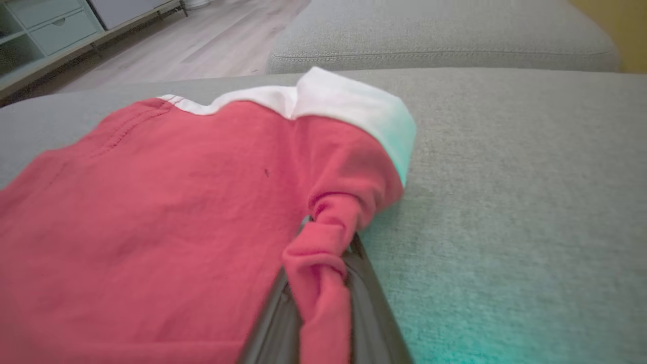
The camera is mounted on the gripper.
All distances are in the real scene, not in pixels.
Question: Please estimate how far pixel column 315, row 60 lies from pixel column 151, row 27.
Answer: approx. 280.9cm

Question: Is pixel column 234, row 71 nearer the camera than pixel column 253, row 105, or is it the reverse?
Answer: pixel column 253, row 105

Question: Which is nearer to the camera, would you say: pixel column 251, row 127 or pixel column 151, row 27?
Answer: pixel column 251, row 127

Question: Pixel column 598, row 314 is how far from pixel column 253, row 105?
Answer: approx. 15.8cm

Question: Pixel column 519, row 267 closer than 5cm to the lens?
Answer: no

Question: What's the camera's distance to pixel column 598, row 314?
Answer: approx. 7.8cm

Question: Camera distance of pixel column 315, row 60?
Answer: approx. 39.3cm

